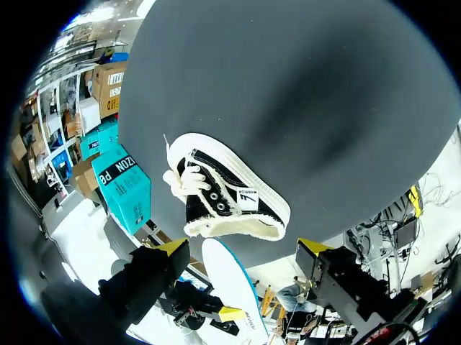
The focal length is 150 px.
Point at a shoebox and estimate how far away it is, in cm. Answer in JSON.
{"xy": [124, 183], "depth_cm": 38.3}
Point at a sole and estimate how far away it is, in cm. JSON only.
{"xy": [189, 141], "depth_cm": 24.2}
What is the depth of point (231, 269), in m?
0.19
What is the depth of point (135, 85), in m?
0.27
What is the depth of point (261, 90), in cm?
18.0
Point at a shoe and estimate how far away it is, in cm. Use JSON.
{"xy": [227, 200], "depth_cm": 21.1}
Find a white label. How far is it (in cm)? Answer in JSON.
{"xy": [247, 195], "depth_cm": 22.2}
